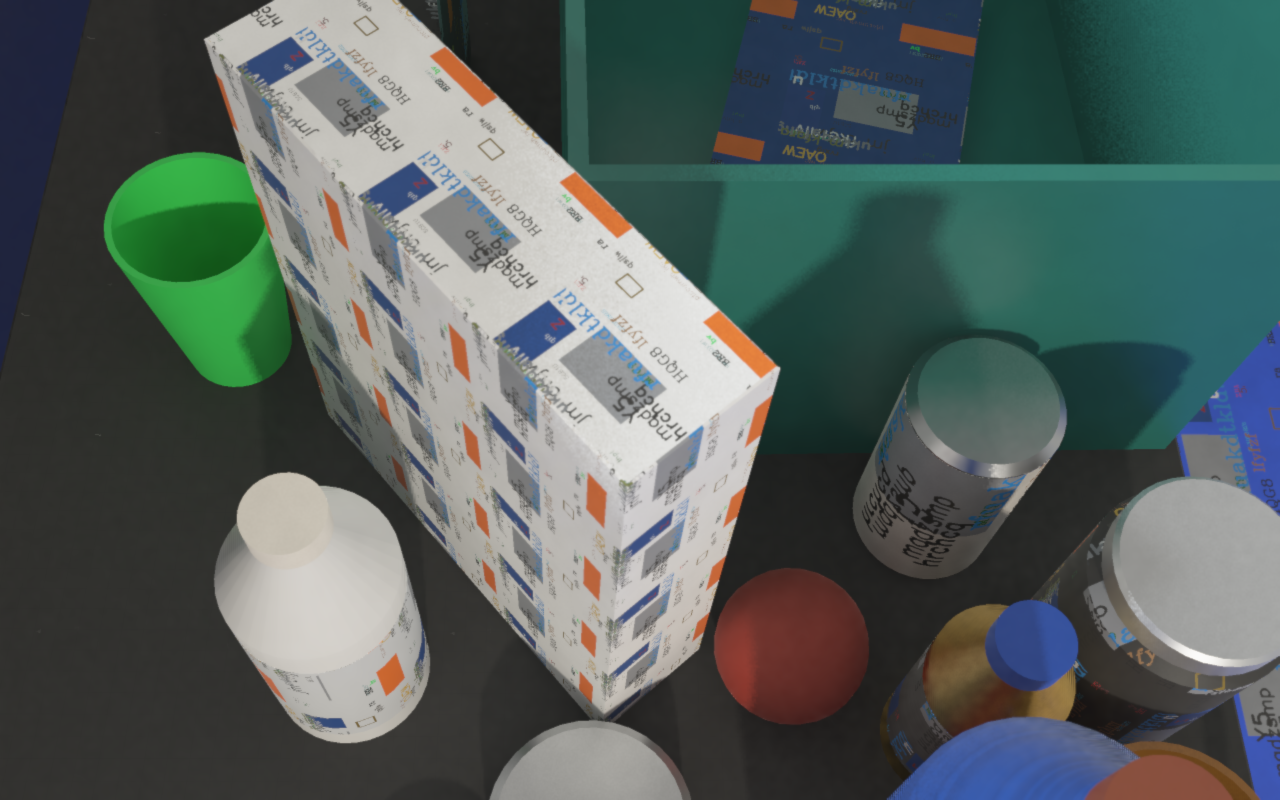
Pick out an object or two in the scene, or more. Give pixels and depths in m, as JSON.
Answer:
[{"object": "bottle", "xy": [324, 607], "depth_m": 0.474}, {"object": "jar", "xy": [1170, 607], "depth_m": 0.481}]

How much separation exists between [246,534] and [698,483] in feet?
0.504

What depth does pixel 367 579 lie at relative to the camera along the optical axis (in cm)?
48.4

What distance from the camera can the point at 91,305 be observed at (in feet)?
2.252

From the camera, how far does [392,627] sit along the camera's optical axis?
0.508m

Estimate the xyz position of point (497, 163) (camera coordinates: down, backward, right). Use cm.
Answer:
(-7.3, -41.5, -4.4)

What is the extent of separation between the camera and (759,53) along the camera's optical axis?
29.66 inches

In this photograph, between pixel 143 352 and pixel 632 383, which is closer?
pixel 632 383

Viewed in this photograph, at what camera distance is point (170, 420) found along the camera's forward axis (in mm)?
658

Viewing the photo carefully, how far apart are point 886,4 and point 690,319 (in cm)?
45.3

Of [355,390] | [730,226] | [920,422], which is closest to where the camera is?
[730,226]

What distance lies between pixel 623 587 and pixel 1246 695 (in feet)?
4.034

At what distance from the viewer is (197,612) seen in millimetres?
614

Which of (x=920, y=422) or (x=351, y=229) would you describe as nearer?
(x=351, y=229)

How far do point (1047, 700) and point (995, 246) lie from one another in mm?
170

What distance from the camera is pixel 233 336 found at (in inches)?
24.40

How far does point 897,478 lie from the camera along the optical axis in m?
0.576

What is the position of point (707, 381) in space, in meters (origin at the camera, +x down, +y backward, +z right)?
(-0.005, -0.382, 0.019)
